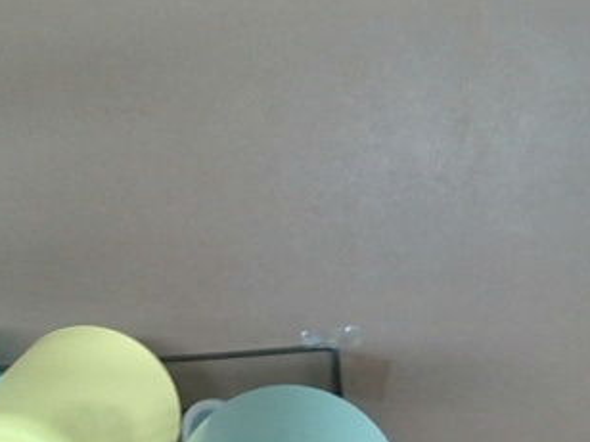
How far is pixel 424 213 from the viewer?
1.273ft

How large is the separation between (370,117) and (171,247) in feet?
0.411

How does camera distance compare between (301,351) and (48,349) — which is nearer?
(48,349)

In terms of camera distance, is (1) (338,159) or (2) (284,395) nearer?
(2) (284,395)

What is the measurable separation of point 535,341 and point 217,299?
170 mm

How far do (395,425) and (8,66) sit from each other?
0.281 meters

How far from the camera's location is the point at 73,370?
28.1 cm

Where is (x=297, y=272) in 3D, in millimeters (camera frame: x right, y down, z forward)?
(2, 28, 393)

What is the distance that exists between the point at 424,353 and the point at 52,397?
7.81 inches

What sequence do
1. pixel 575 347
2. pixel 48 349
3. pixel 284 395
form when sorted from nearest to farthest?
pixel 284 395, pixel 48 349, pixel 575 347

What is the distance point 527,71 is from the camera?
0.386m

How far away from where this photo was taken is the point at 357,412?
0.626 feet

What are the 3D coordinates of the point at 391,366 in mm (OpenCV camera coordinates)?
(51, 77, 386)

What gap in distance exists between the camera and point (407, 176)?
1.279 feet

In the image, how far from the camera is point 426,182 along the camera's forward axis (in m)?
0.389

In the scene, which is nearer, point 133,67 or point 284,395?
point 284,395

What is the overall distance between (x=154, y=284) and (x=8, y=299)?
8.1cm

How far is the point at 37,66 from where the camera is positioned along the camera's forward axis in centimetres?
40.9

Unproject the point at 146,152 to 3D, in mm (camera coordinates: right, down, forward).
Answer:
(-78, -35, 402)

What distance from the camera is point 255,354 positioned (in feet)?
1.285

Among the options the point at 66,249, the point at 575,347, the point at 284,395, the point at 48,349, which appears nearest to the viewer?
the point at 284,395

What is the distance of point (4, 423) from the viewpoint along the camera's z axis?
24.4 cm

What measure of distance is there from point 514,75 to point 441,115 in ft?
0.138
